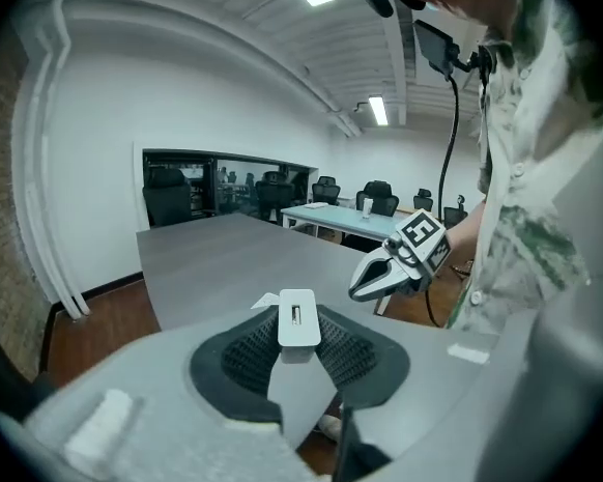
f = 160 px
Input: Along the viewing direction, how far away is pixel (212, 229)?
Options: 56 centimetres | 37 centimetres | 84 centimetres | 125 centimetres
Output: 84 centimetres
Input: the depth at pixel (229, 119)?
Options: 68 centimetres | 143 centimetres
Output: 143 centimetres
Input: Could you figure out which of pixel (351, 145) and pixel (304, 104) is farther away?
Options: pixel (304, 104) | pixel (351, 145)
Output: pixel (351, 145)
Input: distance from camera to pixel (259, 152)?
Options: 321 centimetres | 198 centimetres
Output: 198 centimetres
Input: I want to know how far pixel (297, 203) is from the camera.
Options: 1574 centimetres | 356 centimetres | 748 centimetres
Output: 356 centimetres
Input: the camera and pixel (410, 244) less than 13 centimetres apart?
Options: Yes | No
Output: No
